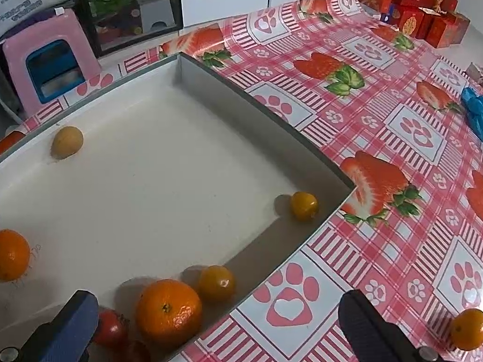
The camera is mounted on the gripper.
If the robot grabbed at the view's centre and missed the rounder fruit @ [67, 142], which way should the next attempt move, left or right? Left.
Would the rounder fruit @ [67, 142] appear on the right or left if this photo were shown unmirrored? Left.
